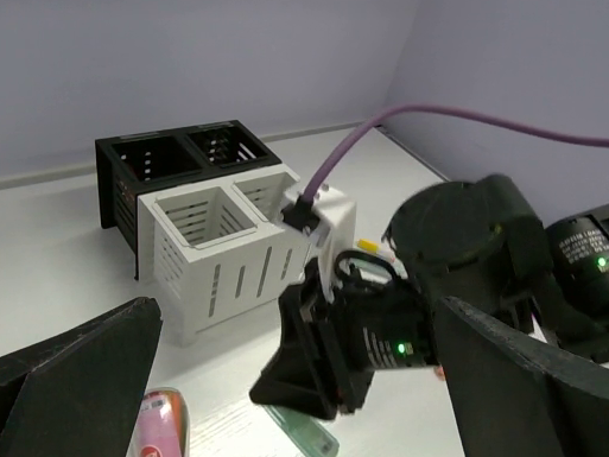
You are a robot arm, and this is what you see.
The photo places the spot at x=607, y=318 at a depth of 24 cm.
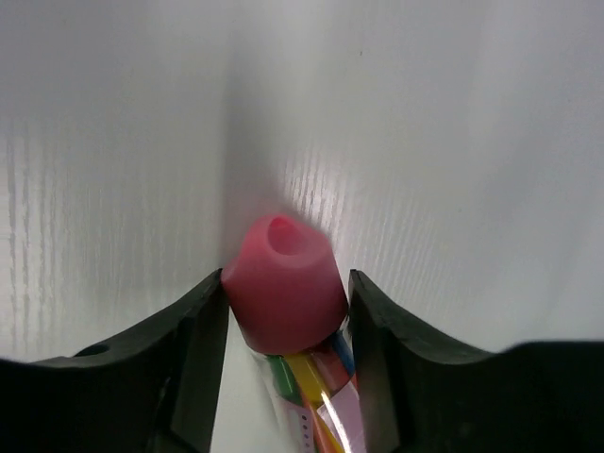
The photo places the spot at x=190, y=141 at a depth of 13 cm.
